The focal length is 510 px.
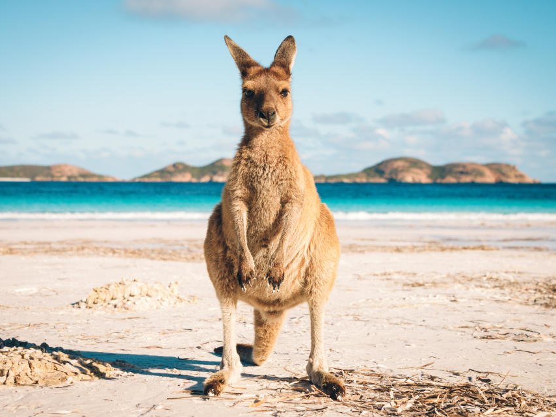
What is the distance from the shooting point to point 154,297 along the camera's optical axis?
6006mm

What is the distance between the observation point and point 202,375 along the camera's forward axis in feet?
12.3

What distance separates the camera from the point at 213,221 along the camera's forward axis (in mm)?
3668

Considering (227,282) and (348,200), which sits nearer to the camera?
(227,282)

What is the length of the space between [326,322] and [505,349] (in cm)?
173

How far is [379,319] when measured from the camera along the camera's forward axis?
548 centimetres

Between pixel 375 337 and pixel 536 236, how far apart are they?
13638mm

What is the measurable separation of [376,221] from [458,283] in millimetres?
16219

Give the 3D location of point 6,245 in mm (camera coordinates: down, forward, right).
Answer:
(903, 12303, -6609)

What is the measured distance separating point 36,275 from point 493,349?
22.0 feet

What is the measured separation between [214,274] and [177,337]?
1519 mm

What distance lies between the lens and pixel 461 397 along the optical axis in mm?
3229

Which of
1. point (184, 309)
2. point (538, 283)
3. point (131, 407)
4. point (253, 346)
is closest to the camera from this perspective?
point (131, 407)

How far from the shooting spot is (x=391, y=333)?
16.1 feet

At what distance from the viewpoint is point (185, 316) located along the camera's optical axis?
18.3 ft

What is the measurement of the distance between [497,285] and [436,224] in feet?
49.4

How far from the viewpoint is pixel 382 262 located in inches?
392

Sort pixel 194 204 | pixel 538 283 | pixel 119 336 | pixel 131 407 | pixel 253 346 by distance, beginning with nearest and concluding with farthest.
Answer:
pixel 131 407, pixel 253 346, pixel 119 336, pixel 538 283, pixel 194 204

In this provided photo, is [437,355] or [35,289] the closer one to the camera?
[437,355]

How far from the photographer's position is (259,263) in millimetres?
3503

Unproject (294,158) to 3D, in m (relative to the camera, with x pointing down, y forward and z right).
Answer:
(-0.35, 3.59, 0.11)

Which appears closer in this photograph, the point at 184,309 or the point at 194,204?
the point at 184,309

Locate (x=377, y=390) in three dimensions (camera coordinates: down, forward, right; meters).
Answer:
(1.20, 3.37, 0.66)
